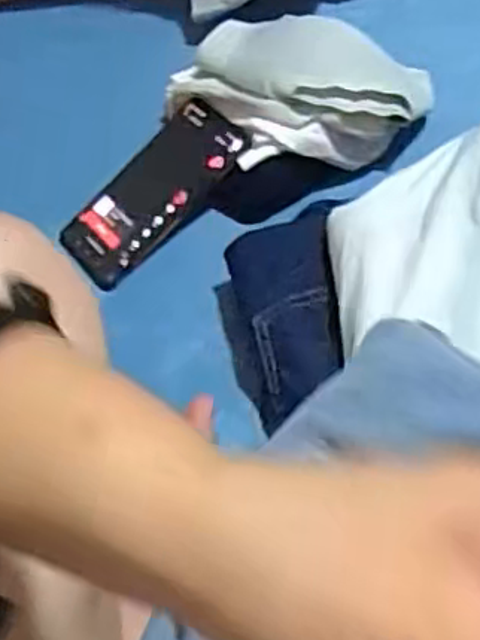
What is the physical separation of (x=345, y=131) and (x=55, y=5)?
421 millimetres

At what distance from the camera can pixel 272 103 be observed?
700 mm

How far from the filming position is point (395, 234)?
568mm

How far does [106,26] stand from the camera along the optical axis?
2.969ft

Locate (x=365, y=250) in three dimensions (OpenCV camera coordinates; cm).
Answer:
(8.0, -4.5, 57.9)

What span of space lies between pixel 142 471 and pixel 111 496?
1.0 centimetres

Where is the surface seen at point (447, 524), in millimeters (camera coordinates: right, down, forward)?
(48, 47, 221)

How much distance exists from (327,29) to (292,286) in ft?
0.806

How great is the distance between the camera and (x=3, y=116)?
89.7 centimetres

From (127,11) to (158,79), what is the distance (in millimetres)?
104

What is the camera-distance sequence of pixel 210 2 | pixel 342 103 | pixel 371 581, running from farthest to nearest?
pixel 210 2
pixel 342 103
pixel 371 581

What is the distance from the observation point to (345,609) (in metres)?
0.214

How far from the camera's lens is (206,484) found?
9.27 inches

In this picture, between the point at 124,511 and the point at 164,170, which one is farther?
the point at 164,170

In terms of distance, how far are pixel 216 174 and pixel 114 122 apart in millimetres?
209

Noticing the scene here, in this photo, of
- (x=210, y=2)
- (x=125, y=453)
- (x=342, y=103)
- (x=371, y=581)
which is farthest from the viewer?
(x=210, y=2)

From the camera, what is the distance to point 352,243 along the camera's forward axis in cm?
58.7

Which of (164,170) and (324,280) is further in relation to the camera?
(164,170)

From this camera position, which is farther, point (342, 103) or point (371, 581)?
point (342, 103)

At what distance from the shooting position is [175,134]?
29.16 inches

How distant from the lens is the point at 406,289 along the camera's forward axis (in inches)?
21.62

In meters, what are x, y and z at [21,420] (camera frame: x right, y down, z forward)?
(-0.061, 0.028, 0.248)

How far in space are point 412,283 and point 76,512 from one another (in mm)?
346
